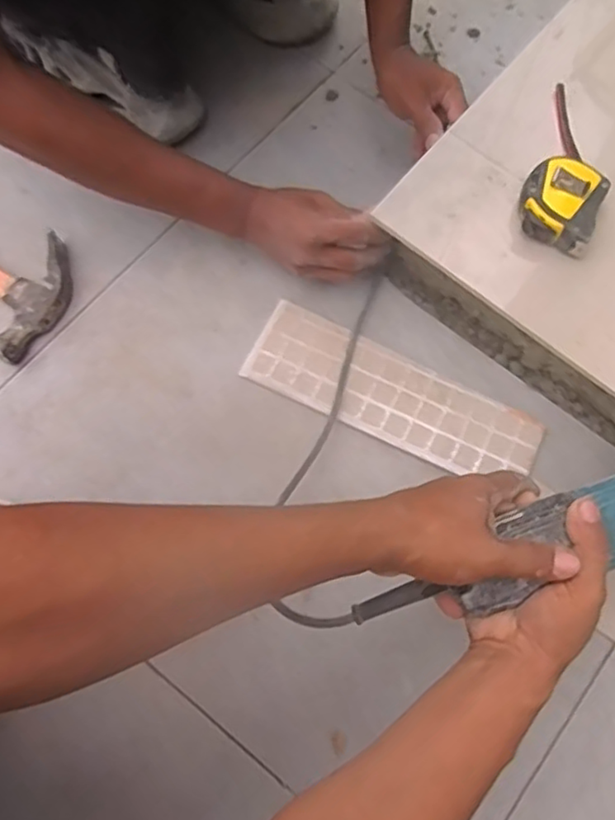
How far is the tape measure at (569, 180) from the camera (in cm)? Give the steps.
Edges: (565, 99), (522, 229)
Physical span ≈ 12.7 cm
Span in the image = √((565 − 522)² + (229 − 99)²) = 137 px
Focal length ≈ 630 px
Distance = focal length × physical span / span in the image = 630 × 12.7 / 137 = 58.4 cm
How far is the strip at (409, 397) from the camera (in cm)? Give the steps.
Edges: (255, 339), (531, 469)
Physical span ≈ 30.1 cm
Span in the image = √((531 − 255)² + (469 − 339)²) = 305 px
Distance = focal length × physical span / span in the image = 630 × 30.1 / 305 = 62.2 cm
